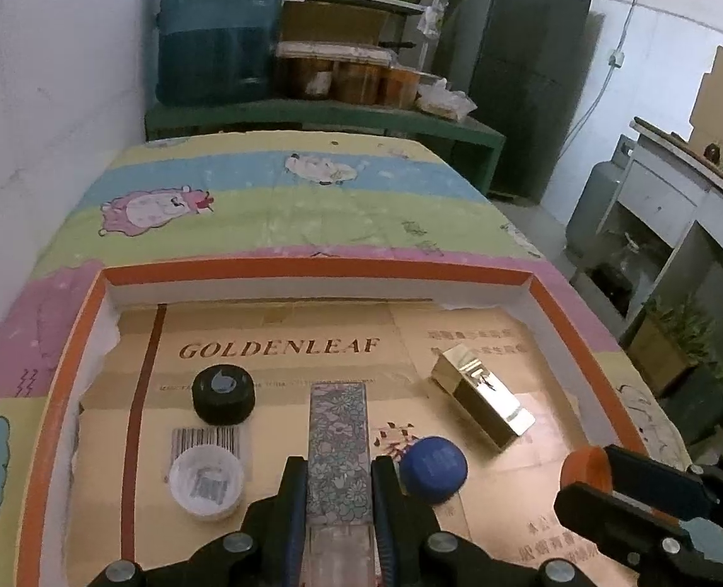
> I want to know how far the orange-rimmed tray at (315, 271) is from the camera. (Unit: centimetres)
The estimated depth of the orange-rimmed tray at (315, 271) from the camera is 24.0 cm.
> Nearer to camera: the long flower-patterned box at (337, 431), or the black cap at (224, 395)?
Between the long flower-patterned box at (337, 431) and the black cap at (224, 395), the one closer to the camera is the long flower-patterned box.
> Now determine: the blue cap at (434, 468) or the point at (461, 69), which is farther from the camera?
Looking at the blue cap at (434, 468) and the point at (461, 69), the one further back is the point at (461, 69).
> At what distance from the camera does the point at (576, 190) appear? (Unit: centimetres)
Relative to the camera, the point at (576, 190) sits at a depth of 192.9 cm.
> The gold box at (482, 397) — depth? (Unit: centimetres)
The depth of the gold box at (482, 397) is 18.4 cm.
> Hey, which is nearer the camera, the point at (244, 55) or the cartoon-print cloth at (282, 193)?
Checking the point at (244, 55) against the cartoon-print cloth at (282, 193), the one with less depth is the cartoon-print cloth at (282, 193).
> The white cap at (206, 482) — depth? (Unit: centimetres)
In this image, the depth of the white cap at (206, 482) is roughly 13.6 cm.
